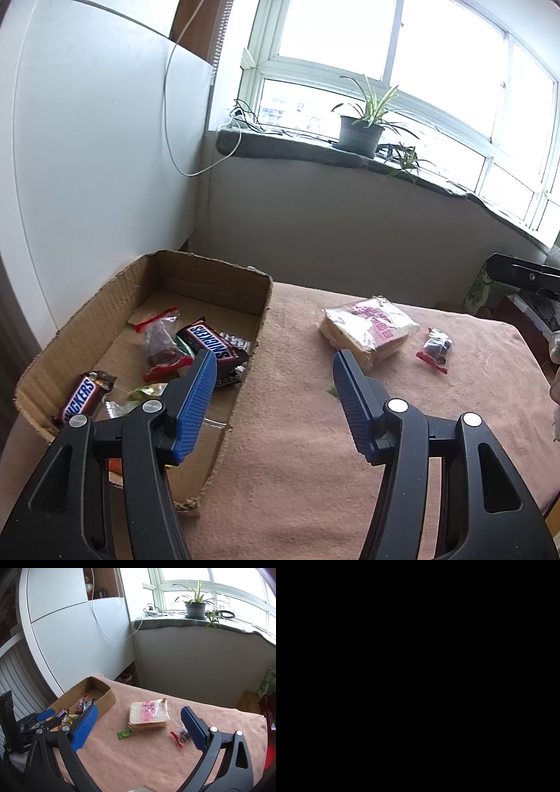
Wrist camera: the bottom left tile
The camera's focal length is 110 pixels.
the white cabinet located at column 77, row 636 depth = 42 cm
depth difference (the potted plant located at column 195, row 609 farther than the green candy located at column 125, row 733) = 23 cm
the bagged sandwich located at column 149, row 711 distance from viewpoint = 27 cm
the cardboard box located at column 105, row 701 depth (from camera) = 32 cm
